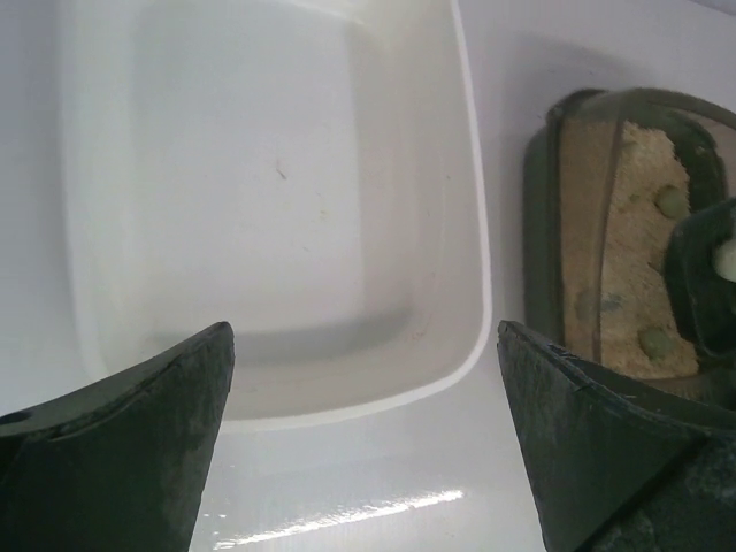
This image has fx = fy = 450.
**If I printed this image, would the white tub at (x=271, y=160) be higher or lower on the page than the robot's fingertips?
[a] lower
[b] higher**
b

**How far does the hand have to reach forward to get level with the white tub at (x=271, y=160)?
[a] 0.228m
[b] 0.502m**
a

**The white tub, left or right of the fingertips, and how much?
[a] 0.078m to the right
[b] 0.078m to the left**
b

